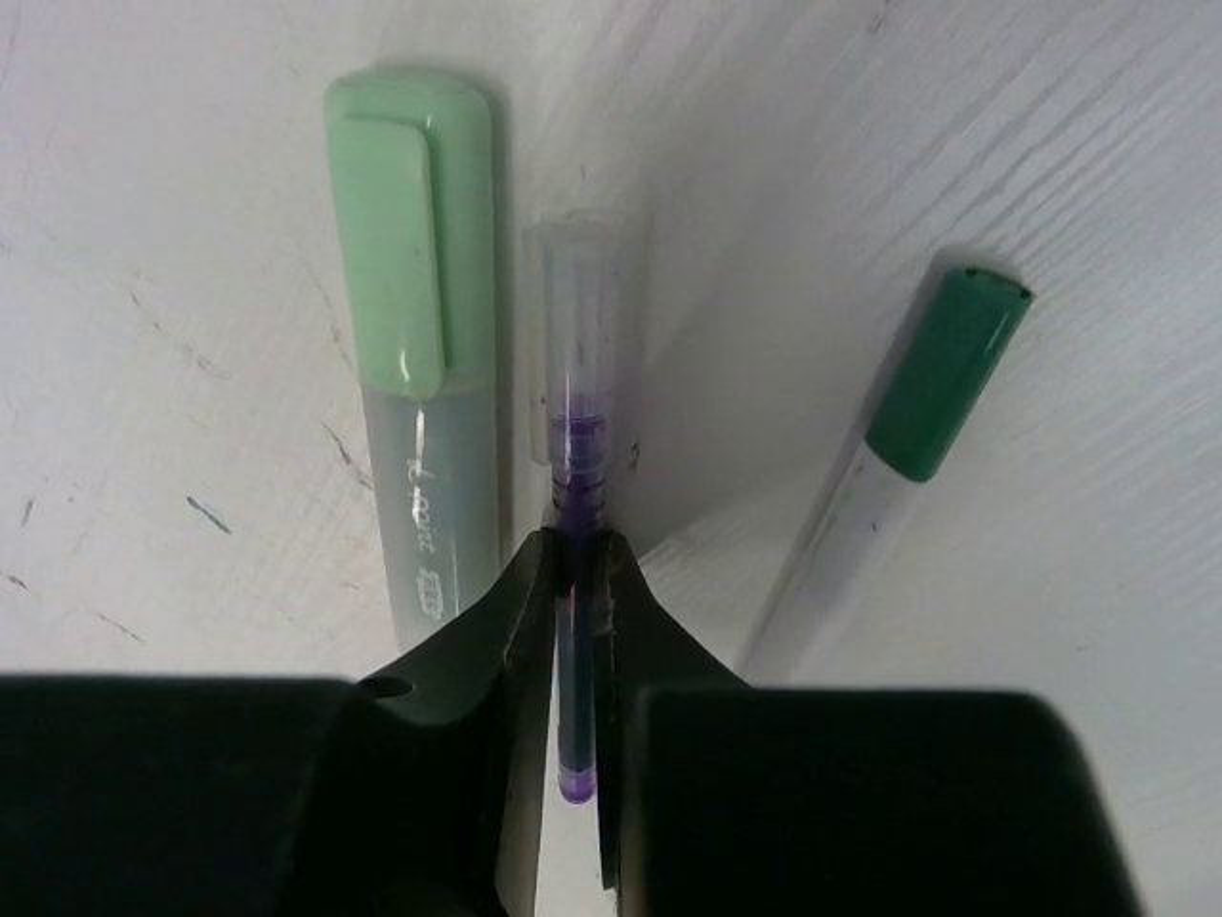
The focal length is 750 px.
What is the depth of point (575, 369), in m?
0.123
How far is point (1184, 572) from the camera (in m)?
0.126
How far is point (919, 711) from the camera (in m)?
0.034
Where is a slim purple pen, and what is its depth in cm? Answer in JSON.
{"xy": [575, 247], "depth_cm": 11.4}
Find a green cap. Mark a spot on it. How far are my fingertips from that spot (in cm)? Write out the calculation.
Where the fingertips would meet: at (579, 553), depth ≈ 14.9 cm
Green cap: at (978, 306), depth ≈ 10.2 cm
Ahead = object depth - fingertip depth = 10.2 - 14.9 = -4.7 cm
Right of the fingertips ≈ 5.7 cm
Down from the fingertips ≈ -3.9 cm
Total distance = √(ahead² + right² + down²) = √((-4.7)² + 5.7² + (-3.9)²) = 8.4 cm
